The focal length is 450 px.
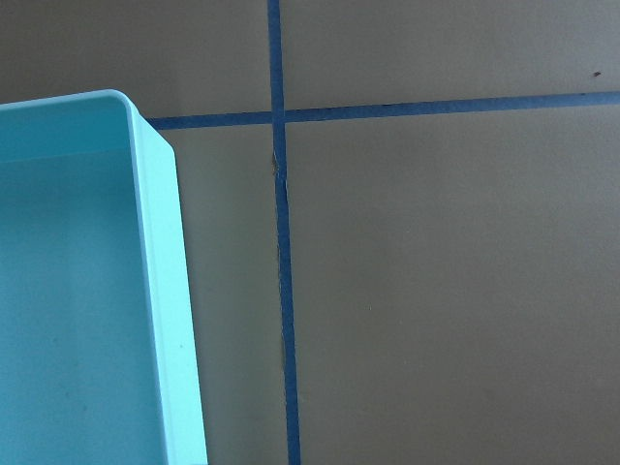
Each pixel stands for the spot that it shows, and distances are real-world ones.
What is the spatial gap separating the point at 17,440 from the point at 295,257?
0.893ft

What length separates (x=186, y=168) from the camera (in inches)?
14.54

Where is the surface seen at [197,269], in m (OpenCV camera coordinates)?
(-0.094, 0.032, 0.368)

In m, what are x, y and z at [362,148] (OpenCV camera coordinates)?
(0.042, -0.067, 0.366)

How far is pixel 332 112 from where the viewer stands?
0.37m

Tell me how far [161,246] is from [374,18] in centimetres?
24.8

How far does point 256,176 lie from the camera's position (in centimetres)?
36.8

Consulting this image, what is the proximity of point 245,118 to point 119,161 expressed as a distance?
0.357ft

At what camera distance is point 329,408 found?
364 millimetres

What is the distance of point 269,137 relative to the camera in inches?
14.49

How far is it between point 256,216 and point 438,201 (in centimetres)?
14.9

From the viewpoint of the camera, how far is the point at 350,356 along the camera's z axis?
14.33 inches

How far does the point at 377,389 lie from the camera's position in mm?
363

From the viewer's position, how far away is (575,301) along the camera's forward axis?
1.179 ft

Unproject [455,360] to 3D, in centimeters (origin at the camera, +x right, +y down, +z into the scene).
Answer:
(11.7, 10.5, 36.1)

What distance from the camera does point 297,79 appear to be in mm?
368

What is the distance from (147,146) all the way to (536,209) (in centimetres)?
30.1

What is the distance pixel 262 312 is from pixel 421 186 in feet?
0.54
